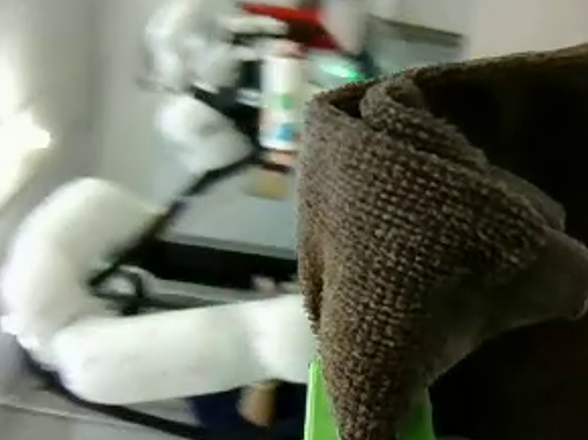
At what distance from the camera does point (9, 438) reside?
3.954 metres

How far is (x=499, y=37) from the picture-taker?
0.873m

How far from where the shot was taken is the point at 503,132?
0.128 meters

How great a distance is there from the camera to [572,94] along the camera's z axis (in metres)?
0.125

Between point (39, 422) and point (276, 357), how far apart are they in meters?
3.722

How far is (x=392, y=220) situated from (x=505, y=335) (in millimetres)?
40

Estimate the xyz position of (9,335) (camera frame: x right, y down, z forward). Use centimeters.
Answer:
(-182.3, 74.9, 447.4)

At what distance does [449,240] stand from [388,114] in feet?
0.074

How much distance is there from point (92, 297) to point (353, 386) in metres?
0.884

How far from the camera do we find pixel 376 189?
4.45 inches

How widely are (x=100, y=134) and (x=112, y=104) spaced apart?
28.4cm

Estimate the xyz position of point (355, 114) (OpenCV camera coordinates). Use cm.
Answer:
(1.1, -1.8, 12.6)

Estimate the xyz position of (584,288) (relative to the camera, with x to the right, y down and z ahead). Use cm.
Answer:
(4.8, 1.2, 11.7)

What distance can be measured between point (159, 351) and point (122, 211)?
24.9 centimetres

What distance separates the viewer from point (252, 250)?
6364 millimetres

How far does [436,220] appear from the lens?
11.0 cm

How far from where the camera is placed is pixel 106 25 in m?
6.013

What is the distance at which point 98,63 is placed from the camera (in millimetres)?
6082
